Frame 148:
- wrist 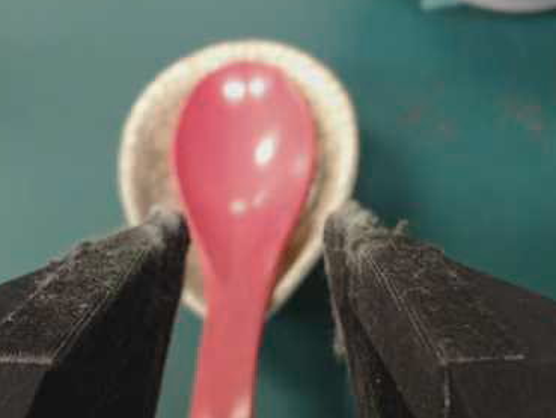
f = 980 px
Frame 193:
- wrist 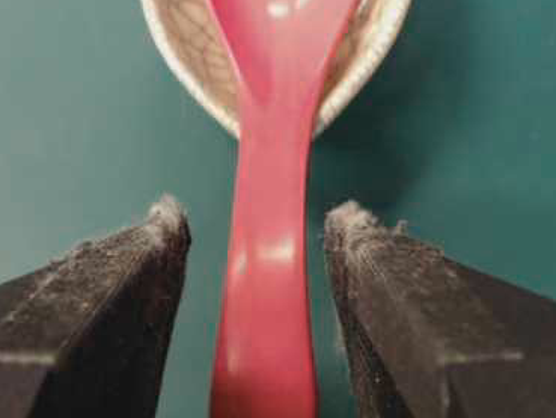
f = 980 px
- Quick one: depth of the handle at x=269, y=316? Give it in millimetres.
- Looks like 159 mm.
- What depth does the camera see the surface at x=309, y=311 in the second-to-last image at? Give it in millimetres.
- Close to 260 mm.
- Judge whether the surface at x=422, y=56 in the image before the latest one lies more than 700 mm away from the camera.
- No
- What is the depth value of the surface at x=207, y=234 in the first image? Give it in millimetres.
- Maybe 247 mm.
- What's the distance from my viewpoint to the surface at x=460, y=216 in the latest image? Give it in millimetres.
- That's 216 mm.
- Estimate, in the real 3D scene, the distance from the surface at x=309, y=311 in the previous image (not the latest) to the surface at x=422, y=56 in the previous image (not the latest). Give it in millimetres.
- Roughly 102 mm in a straight line.
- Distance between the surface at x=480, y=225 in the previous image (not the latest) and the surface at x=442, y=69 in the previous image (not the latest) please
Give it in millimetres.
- Roughly 63 mm.
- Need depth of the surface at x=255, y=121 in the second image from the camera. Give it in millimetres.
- Roughly 190 mm.
